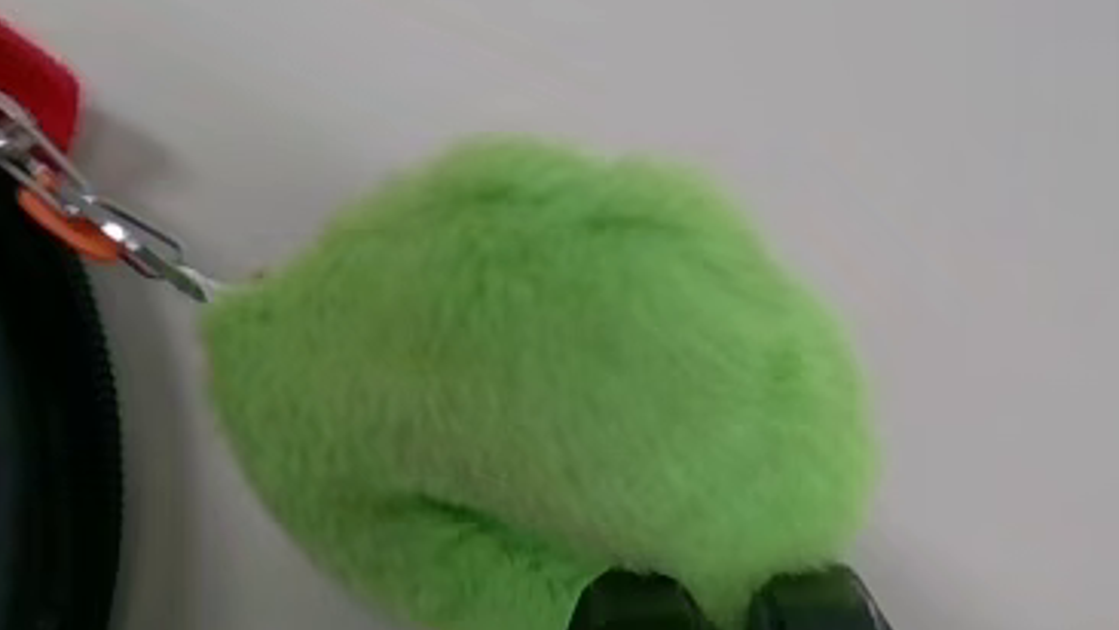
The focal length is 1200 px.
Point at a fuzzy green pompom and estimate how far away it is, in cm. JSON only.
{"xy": [539, 368], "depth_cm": 8.7}
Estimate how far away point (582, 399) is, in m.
0.086
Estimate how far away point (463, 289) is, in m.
0.089
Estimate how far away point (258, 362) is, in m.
0.104
